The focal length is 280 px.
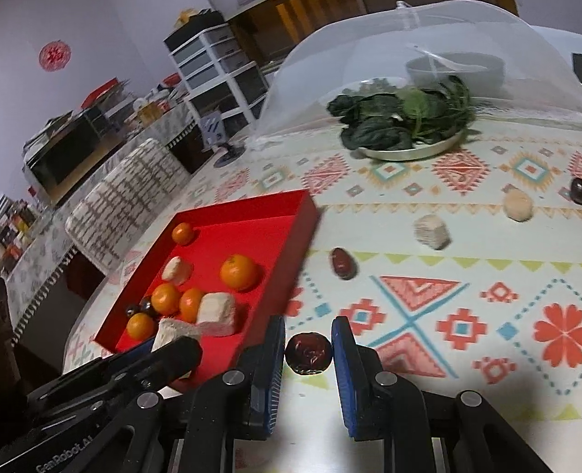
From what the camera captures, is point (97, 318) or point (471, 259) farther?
point (97, 318)

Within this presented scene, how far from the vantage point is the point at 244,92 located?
138.4 cm

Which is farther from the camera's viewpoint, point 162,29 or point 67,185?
point 162,29

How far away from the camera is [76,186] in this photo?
3.483 feet

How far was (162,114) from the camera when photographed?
1.44 m

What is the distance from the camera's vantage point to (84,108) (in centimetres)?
129.3

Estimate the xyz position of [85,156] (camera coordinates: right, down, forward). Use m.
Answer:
(-1.029, -0.410, 1.089)

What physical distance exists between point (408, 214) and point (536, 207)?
0.14m

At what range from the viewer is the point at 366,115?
37.0 centimetres

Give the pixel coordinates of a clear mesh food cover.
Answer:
[424,38]

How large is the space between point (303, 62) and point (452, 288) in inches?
20.41

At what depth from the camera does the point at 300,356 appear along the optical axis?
0.11 meters

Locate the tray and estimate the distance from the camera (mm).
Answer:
(259, 209), 352 mm

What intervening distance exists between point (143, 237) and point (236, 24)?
59.79 inches

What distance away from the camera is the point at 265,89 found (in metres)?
1.53

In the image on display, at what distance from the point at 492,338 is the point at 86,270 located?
179.1 centimetres

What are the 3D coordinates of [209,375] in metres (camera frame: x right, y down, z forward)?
(-0.074, 0.121, 0.219)

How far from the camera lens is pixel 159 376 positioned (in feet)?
0.39

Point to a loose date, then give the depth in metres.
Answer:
(342, 261), 0.237 metres

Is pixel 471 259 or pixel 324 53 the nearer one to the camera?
pixel 471 259

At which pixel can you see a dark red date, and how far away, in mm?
(309, 354), 111 mm
